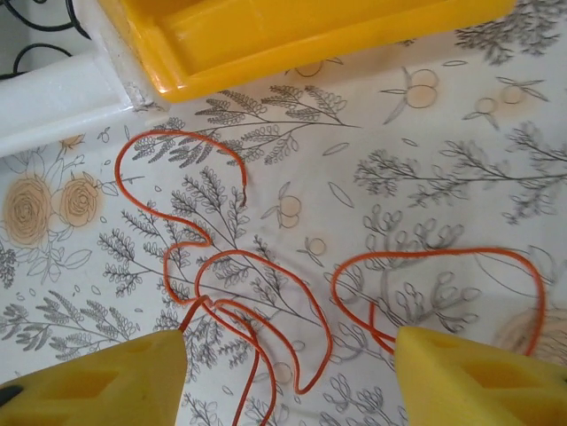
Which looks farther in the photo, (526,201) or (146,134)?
(146,134)

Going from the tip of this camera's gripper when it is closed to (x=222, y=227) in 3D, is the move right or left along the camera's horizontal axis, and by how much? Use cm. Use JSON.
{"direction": "left", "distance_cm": 3.0}

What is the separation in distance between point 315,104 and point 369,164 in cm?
3.4

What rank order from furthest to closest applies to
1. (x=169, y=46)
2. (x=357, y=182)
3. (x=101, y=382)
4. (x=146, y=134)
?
1. (x=146, y=134)
2. (x=357, y=182)
3. (x=169, y=46)
4. (x=101, y=382)

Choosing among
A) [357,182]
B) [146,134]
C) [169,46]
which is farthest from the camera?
[146,134]

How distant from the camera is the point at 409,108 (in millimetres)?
131

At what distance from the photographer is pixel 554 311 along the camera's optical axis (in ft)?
0.371

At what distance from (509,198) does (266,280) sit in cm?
9.7

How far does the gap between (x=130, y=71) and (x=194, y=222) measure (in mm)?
68

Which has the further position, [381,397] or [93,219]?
[93,219]

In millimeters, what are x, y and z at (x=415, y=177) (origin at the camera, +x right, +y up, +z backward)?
(49, 13, -129)

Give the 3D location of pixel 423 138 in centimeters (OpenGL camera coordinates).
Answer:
(5.2, 2.8, -12.9)

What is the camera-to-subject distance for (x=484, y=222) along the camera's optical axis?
12.1cm

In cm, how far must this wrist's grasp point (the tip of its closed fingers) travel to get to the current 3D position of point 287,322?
5.1

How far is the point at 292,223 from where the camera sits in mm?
145

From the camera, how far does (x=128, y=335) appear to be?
17.1 cm

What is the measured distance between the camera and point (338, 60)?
14.1 cm

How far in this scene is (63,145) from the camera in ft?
0.627

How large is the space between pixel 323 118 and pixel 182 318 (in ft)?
0.361

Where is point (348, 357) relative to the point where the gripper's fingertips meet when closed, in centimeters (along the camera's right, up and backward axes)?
(2.3, -2.1, -4.1)

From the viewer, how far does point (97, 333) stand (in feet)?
0.582

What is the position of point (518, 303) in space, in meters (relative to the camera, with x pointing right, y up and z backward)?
(0.079, -0.031, -0.117)

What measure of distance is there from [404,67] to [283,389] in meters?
0.138

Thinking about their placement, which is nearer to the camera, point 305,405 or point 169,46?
point 169,46

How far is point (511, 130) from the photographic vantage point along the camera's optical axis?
0.120 m

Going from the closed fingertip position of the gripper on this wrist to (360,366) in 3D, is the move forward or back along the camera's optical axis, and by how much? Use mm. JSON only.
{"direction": "forward", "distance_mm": 40}

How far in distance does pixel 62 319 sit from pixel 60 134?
10.1cm
